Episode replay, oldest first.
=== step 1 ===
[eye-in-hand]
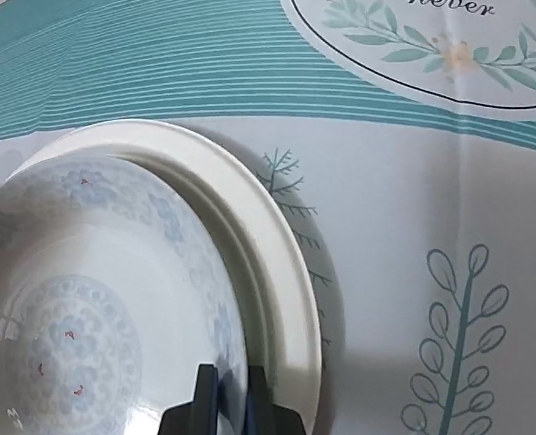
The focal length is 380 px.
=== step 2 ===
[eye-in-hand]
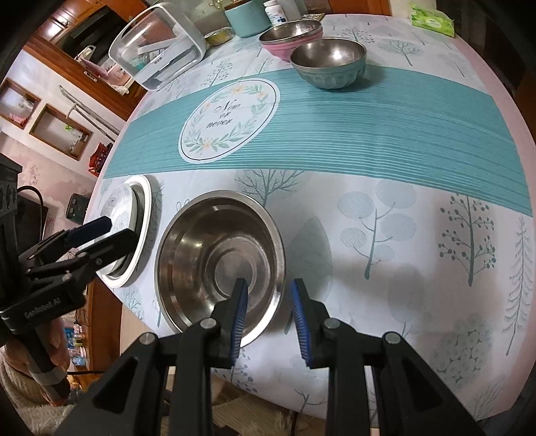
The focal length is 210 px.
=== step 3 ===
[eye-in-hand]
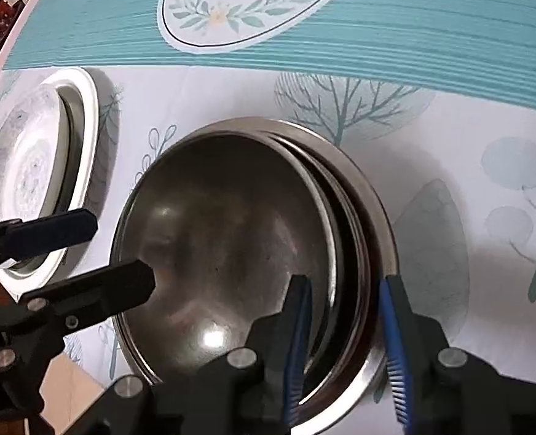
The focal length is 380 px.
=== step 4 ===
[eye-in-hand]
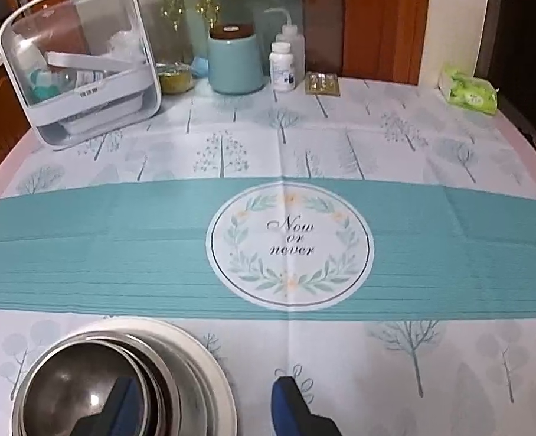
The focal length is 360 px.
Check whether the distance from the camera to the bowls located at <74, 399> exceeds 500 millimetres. no
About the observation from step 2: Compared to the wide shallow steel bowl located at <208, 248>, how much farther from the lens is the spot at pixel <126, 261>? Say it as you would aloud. fifty-one millimetres
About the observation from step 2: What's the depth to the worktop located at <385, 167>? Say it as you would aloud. one hundred eighty-five millimetres
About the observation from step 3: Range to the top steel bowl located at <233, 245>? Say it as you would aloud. one hundred fifty-four millimetres
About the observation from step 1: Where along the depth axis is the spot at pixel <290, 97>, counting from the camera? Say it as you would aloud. one hundred seventy-four millimetres
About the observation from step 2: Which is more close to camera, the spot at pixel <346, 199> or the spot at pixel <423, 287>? the spot at pixel <423, 287>
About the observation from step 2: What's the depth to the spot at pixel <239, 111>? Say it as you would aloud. two hundred ninety-seven millimetres
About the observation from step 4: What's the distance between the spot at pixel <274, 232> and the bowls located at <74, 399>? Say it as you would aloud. two hundred ninety-eight millimetres
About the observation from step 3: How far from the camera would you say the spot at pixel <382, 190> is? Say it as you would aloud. one hundred ninety millimetres
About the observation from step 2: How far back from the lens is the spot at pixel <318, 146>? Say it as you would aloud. two hundred twenty-two millimetres
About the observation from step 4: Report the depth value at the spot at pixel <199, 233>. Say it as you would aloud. four hundred forty-six millimetres
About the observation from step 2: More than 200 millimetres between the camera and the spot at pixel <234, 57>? yes
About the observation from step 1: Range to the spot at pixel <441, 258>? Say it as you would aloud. one hundred thirty-six millimetres
